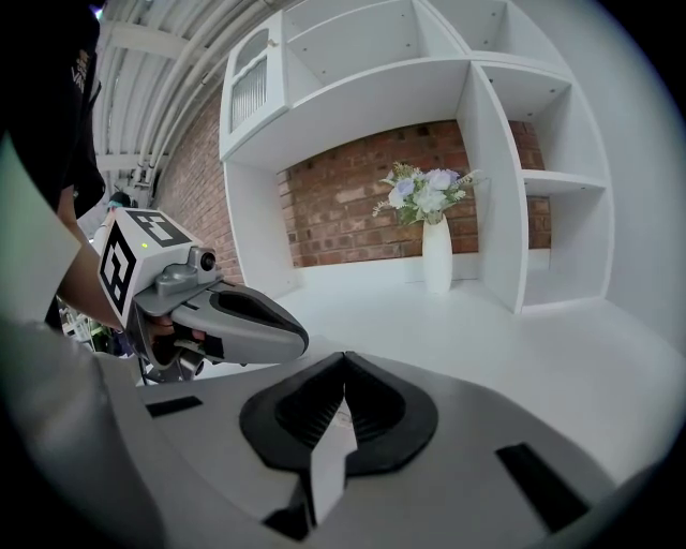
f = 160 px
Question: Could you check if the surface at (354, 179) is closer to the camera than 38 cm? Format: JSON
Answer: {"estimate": false}

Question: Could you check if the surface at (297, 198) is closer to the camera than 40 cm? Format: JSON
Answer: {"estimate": false}

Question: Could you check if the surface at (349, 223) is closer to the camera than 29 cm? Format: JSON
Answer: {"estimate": false}

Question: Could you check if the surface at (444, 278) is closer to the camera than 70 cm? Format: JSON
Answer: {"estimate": true}

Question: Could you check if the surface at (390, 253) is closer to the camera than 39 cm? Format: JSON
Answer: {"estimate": false}

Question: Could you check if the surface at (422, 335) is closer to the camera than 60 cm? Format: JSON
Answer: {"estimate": true}

